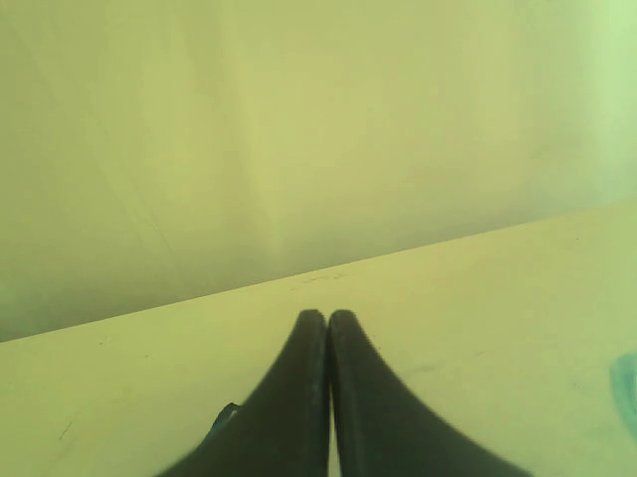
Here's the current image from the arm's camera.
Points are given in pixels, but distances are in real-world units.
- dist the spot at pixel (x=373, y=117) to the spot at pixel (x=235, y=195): 10.2 in
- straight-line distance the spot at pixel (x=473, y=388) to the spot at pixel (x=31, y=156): 30.6 in
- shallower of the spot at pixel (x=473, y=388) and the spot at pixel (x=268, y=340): the spot at pixel (x=473, y=388)
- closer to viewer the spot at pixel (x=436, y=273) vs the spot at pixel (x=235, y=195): the spot at pixel (x=436, y=273)
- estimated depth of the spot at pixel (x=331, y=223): 31.5 in
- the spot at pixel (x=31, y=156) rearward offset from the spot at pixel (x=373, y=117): 4.6 in
